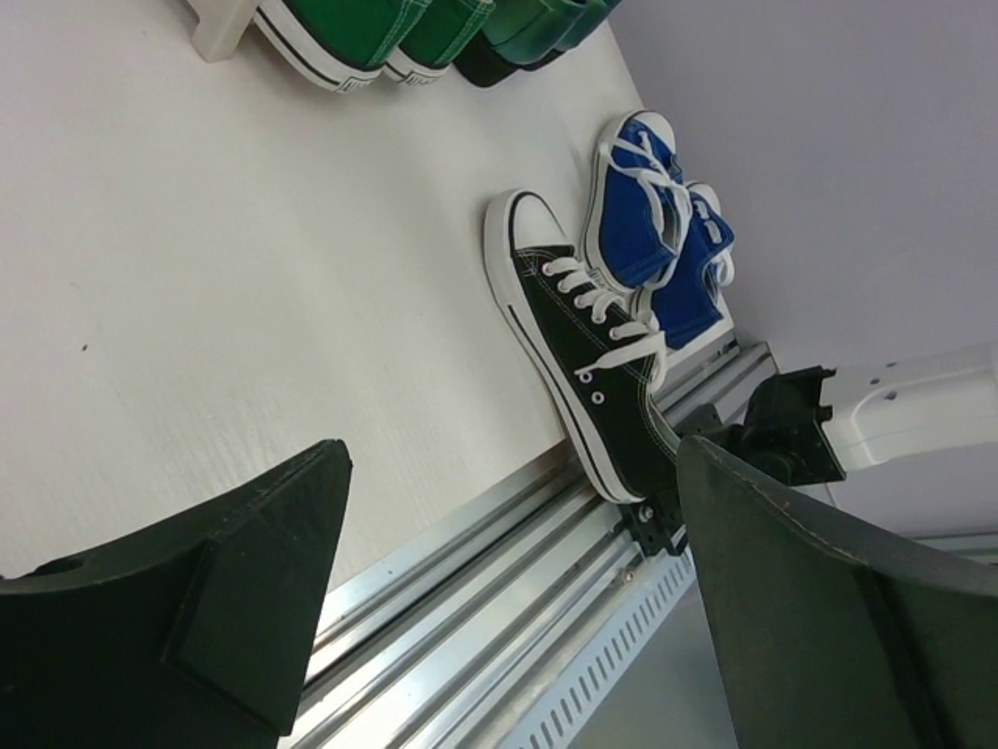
Seen from the camera, would moving leftward make the gripper's sideways miss of the blue sneaker at pixel column 640, row 206 worse? Format: JSON
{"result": "yes"}

If I rotate the picture 90 degrees clockwise, is the gripper above or below the black sneaker at pixel column 598, row 358? Format: JSON
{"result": "above"}

